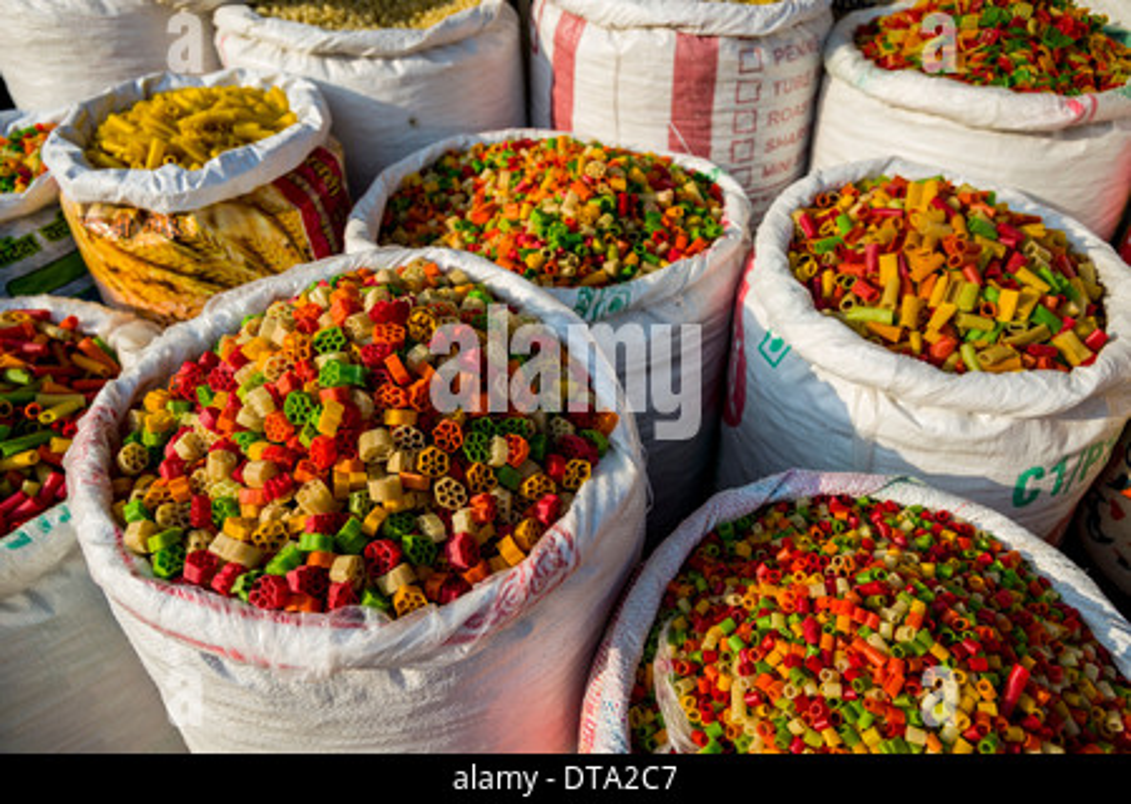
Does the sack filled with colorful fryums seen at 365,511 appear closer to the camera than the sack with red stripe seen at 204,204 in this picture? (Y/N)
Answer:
Y
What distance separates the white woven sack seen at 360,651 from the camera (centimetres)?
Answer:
It's roughly 89.4 centimetres from the lens.
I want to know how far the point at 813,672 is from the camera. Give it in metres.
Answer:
It's about 0.938 metres away.
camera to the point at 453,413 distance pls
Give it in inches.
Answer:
39.6 inches, roughly.
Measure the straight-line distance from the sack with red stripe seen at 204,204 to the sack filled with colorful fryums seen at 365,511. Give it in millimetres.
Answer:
I get 520 millimetres.
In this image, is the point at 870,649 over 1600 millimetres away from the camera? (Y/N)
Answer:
N
